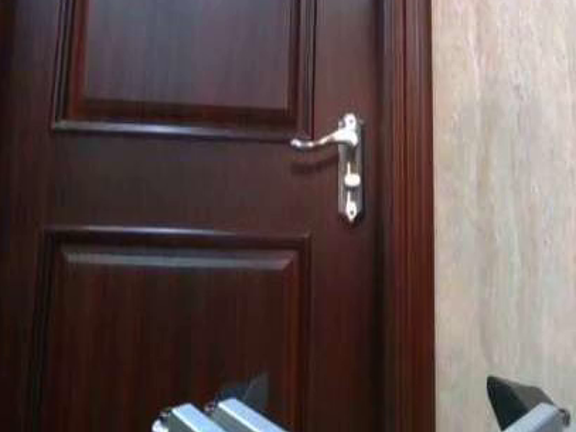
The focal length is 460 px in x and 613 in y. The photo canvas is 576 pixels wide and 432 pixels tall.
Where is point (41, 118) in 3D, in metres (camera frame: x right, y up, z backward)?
(-0.401, 0.120, -0.834)

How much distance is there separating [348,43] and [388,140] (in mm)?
183

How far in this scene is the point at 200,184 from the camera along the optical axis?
2.639 ft

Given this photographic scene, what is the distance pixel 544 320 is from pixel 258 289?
45.4 centimetres

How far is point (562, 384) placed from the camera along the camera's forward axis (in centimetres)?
63.2

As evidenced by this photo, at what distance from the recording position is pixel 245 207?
795 mm

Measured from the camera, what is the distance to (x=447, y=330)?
654 millimetres

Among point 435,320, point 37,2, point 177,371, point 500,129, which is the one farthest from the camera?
point 37,2

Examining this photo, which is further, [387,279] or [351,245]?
[351,245]

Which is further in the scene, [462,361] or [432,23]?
[432,23]

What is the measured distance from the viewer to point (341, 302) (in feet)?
2.506

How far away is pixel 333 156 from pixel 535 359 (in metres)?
0.407

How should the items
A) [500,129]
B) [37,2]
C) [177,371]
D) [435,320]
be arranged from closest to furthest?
[435,320] → [500,129] → [177,371] → [37,2]

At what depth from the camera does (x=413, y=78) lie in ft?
2.278

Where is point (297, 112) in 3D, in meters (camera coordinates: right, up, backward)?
(0.022, 0.133, -0.813)

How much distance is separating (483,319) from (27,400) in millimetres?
710

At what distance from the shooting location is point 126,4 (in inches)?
33.83

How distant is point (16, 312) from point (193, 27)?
44.9cm

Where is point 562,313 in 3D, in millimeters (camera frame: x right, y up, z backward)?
(420, -112, -646)

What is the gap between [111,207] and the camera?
806mm

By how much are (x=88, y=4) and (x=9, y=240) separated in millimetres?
323

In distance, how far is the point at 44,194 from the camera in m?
0.815

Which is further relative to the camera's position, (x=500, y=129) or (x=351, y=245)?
(x=351, y=245)
